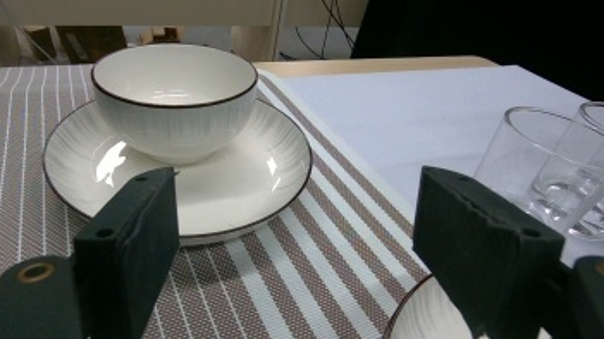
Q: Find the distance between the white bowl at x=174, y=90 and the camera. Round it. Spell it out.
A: Thirty-one centimetres
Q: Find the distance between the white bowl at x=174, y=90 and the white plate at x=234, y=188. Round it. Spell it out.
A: Ten centimetres
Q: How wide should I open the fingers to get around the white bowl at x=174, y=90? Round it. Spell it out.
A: Ten centimetres
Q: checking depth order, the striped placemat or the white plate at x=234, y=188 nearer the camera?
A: The striped placemat
